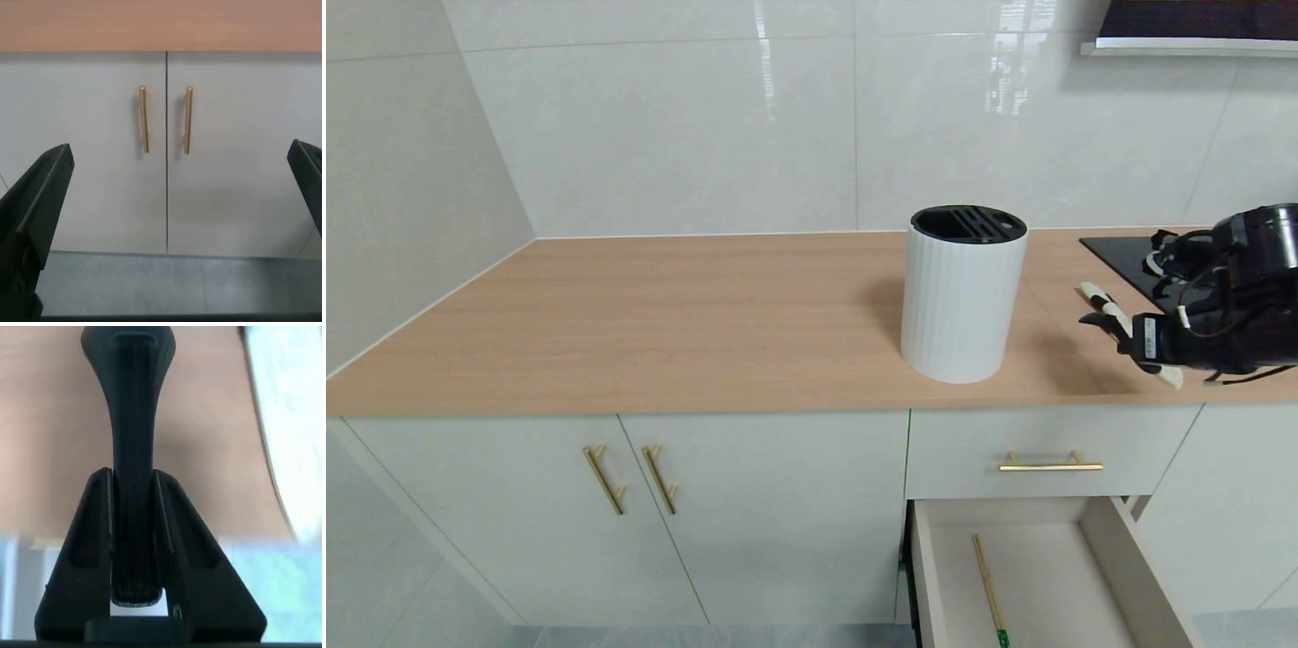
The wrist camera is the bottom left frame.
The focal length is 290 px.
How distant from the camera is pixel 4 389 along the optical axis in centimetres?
22.3

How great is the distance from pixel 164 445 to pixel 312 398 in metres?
0.108

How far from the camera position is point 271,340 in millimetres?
230

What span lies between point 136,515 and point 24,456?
0.469 feet

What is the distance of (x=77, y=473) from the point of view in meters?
0.213

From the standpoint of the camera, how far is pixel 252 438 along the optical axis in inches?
8.88

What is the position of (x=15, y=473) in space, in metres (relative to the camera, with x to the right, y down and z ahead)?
(-0.112, -0.011, 0.210)

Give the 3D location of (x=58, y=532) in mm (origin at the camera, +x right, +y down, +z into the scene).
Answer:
(-75, 34, 204)

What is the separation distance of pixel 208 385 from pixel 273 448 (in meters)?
0.068

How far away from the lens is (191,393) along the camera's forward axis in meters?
0.233

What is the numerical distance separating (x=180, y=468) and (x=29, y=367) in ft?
0.495

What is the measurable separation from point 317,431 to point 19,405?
0.730 ft

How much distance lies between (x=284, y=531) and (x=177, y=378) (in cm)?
13.6

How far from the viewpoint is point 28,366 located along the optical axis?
9.08 inches

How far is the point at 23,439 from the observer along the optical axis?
8.51 inches

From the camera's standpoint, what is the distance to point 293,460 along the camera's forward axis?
0.711 ft

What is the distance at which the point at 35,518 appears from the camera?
203 millimetres

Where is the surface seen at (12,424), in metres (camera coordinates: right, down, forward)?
(-0.118, -0.051, 0.218)
